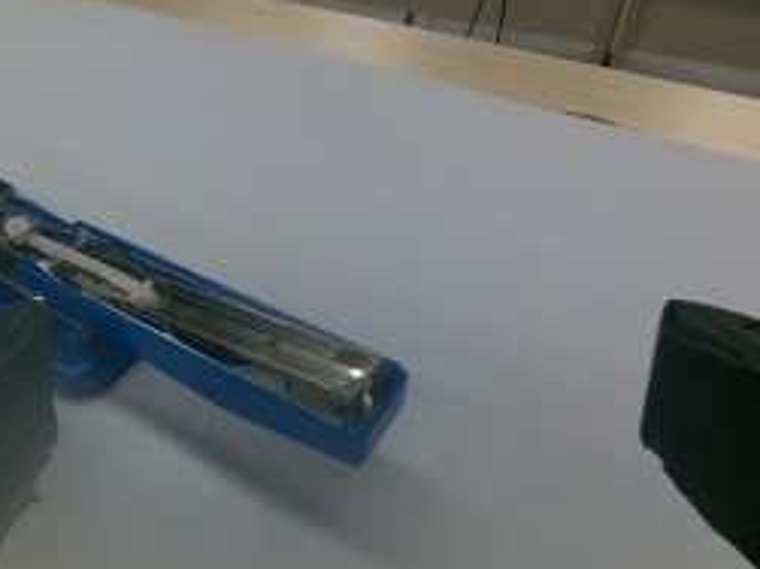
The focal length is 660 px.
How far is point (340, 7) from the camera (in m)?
1.468
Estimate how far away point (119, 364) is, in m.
0.194
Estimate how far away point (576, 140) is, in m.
0.282
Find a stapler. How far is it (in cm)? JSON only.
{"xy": [101, 292], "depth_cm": 18.0}
